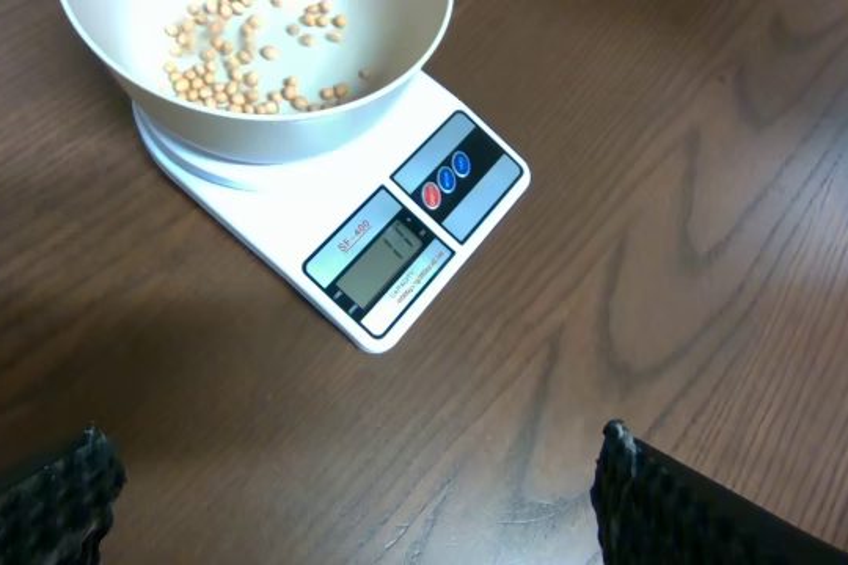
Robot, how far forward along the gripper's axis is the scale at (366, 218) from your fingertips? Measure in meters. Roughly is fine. 0.19 m from the fingertips.
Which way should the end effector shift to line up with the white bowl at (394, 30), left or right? I'm going with right.
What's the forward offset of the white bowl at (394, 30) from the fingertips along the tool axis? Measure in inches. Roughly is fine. 9 in or so.
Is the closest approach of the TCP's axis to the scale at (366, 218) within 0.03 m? Yes.
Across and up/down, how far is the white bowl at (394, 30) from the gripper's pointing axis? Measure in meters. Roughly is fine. The gripper should go 0.02 m right and 0.07 m up.
